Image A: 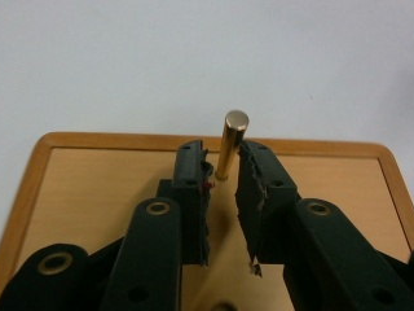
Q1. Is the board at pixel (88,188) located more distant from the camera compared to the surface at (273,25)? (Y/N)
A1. N

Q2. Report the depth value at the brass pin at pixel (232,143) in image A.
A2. 3.7 in

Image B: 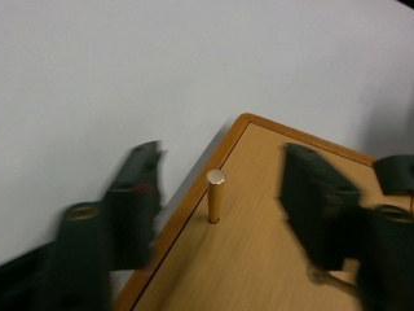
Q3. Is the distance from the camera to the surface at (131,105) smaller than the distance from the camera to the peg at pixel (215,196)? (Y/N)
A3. N

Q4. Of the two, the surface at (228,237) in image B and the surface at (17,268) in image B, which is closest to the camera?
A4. the surface at (17,268) in image B

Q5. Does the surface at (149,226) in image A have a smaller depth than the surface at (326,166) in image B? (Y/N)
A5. Y

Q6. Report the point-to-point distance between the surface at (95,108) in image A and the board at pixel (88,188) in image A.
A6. 2.3 in

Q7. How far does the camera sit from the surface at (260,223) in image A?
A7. 3.1 in

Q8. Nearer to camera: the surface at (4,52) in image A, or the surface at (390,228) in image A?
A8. the surface at (390,228) in image A

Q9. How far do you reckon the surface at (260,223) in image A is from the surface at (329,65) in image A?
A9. 6.5 in

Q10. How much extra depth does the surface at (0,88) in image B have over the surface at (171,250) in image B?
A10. 1.6 in

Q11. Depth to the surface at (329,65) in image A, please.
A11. 8.0 in

